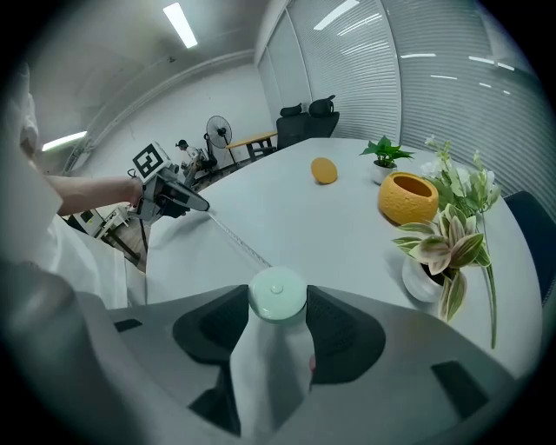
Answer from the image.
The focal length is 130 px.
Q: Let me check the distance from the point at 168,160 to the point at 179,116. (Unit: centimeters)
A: 407.6 cm
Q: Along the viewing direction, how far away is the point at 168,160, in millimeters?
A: 205 mm
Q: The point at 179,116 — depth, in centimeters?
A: 236.1 cm
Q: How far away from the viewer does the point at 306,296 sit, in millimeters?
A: 97 mm
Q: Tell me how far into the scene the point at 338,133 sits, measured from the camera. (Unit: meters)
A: 1.128 m
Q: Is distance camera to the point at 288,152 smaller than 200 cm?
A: yes
